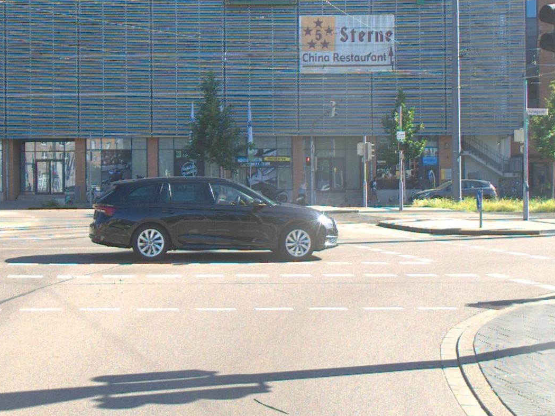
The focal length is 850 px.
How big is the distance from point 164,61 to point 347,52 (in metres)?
13.4

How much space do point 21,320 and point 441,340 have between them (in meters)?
4.34

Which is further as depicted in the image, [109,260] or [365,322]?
[109,260]

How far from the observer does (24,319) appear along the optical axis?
903 cm

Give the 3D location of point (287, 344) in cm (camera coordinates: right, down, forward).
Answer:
(9, 124, 819)

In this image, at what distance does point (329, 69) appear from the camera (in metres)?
62.7

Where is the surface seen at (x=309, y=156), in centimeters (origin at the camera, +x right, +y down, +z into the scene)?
(202, -317, 5508)

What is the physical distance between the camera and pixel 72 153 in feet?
211

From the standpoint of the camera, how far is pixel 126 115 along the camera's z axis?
202ft

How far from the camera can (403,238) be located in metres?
21.4

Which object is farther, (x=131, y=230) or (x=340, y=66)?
(x=340, y=66)

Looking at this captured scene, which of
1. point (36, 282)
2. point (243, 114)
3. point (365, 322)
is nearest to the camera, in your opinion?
point (365, 322)

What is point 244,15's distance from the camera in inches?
2446

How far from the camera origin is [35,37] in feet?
201

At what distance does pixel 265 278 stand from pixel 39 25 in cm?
5292

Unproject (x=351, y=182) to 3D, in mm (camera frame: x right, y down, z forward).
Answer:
(5552, -1882, 65830)

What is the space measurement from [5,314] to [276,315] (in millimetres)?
3068

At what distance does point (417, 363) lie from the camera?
7.51 metres

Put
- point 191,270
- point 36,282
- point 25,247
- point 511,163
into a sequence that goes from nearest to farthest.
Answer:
point 36,282, point 191,270, point 25,247, point 511,163

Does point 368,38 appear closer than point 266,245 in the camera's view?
No

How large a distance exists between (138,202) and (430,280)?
527 centimetres

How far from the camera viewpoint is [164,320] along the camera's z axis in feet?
30.6

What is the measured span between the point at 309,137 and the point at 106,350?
58.4 meters
